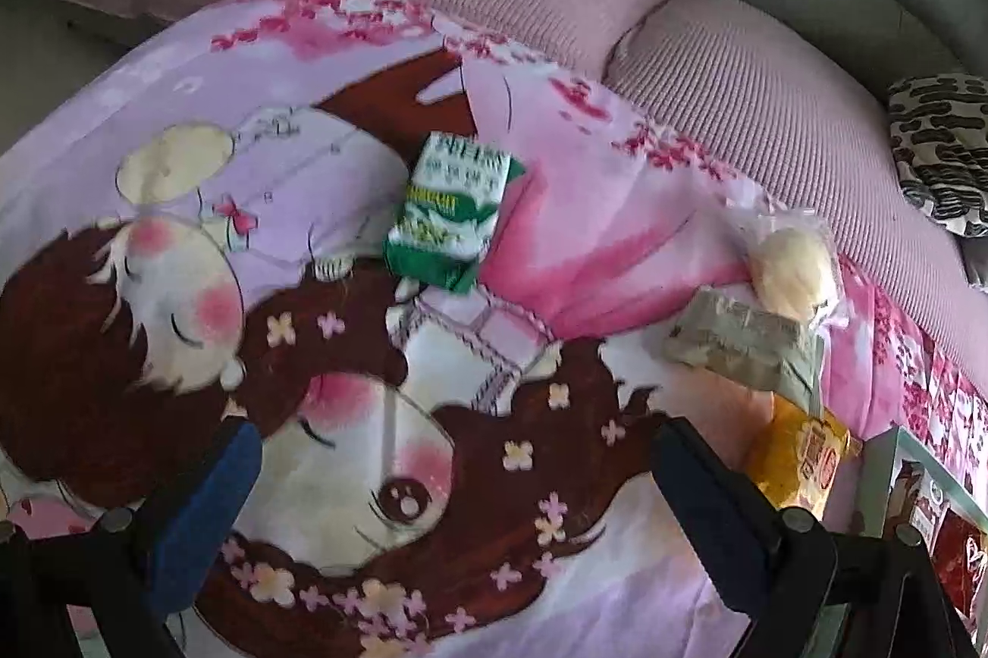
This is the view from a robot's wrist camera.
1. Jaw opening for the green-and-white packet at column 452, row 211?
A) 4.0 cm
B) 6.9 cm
A) 4.0 cm
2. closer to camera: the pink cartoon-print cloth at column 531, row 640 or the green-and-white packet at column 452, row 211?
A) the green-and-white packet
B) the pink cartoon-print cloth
B) the pink cartoon-print cloth
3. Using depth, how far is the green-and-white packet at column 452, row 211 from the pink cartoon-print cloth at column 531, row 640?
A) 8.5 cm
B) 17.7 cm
B) 17.7 cm
